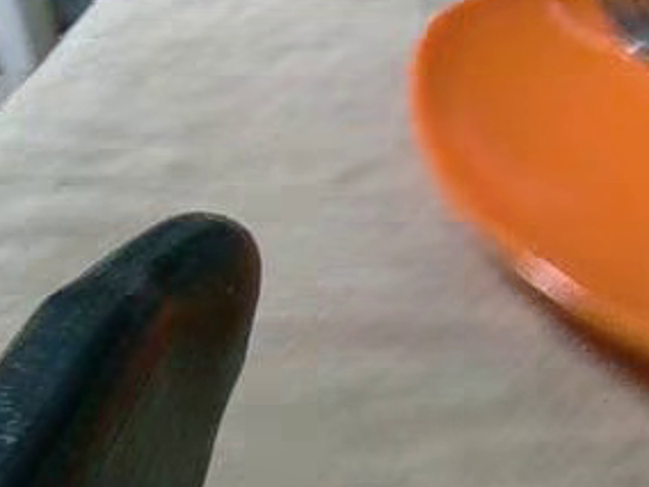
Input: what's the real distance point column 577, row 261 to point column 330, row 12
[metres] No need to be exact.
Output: 0.19 metres.
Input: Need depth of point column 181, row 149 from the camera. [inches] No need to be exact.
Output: 10 inches.
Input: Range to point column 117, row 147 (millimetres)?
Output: 259 millimetres.
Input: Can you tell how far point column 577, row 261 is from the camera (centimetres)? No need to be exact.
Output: 18 centimetres.
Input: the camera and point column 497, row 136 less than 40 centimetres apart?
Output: Yes.
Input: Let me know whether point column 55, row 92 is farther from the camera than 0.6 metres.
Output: No.
